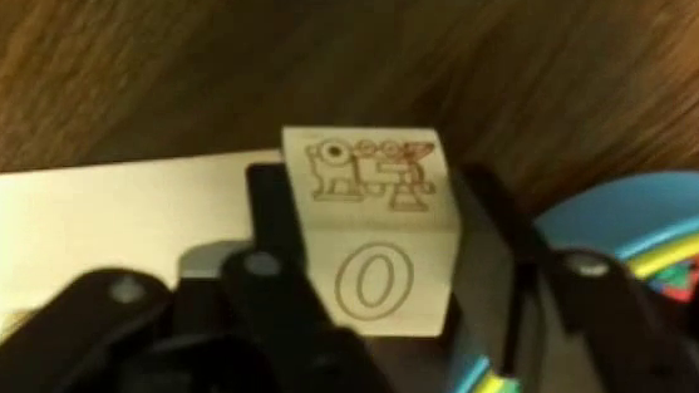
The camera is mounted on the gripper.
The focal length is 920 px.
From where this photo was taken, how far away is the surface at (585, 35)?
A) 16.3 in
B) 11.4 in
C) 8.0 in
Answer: B
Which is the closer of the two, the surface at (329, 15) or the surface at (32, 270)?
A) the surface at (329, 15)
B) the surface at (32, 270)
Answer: B
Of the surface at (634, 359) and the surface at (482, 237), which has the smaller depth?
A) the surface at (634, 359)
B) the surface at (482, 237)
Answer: A
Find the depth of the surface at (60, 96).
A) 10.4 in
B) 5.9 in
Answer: A
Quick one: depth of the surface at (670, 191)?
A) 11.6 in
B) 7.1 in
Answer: A
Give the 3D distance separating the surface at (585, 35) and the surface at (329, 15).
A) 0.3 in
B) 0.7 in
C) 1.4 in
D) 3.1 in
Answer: D
